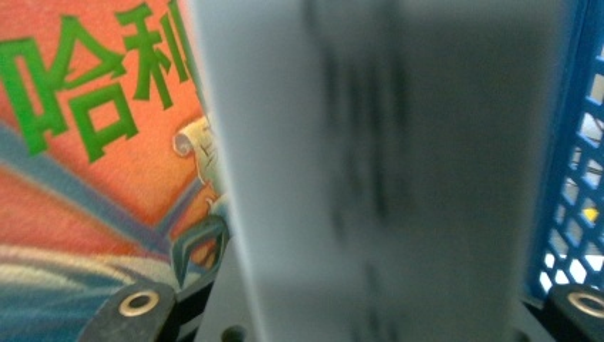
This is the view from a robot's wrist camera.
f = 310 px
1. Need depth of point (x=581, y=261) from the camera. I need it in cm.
15.8 centimetres
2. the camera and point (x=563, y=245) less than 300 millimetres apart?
yes
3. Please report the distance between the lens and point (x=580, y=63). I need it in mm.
146 millimetres
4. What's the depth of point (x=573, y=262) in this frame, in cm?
16.6 centimetres
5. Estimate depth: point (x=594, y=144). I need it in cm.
14.3 centimetres
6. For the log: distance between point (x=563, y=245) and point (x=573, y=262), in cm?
1.1 centimetres
